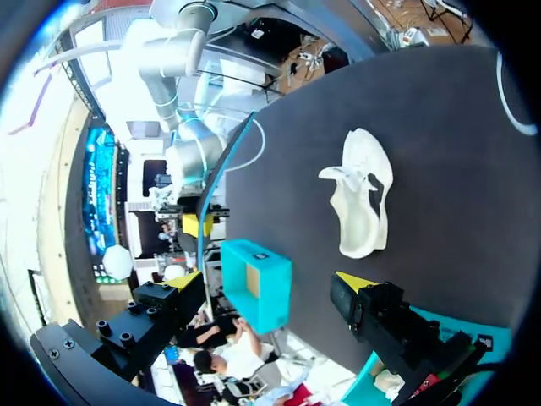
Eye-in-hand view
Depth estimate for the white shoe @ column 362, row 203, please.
29.8 centimetres.
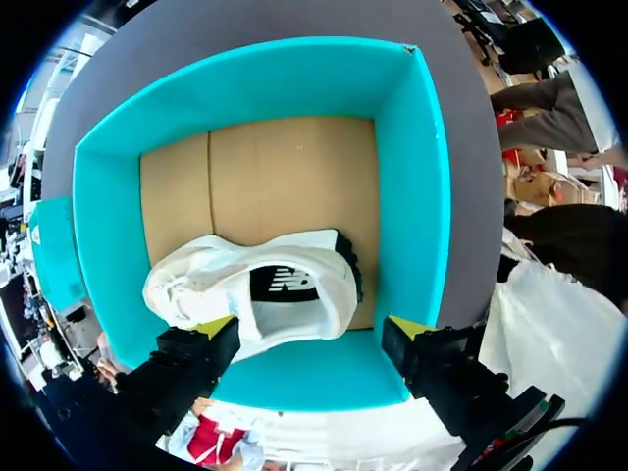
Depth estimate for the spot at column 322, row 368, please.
19.9 centimetres.
